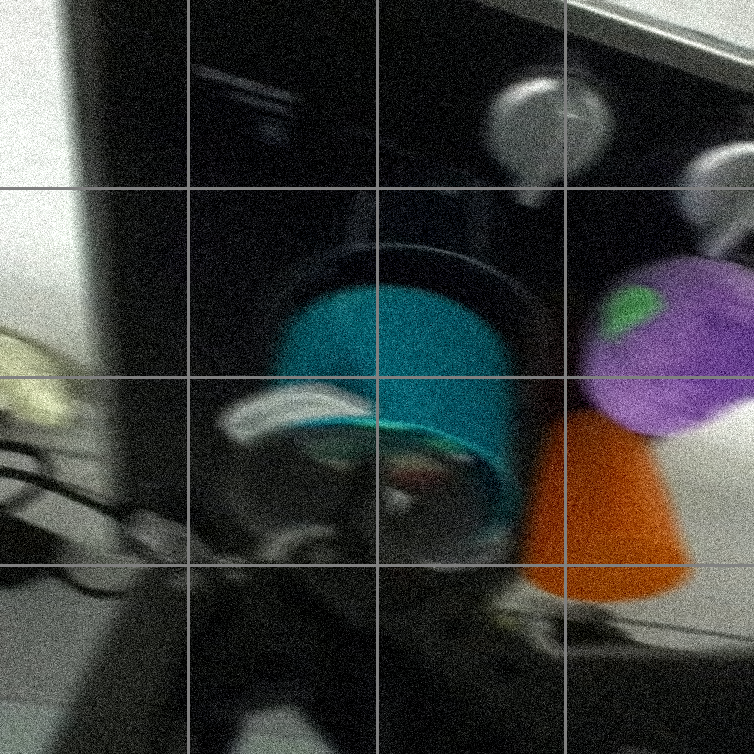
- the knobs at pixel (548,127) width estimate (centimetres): 4.4
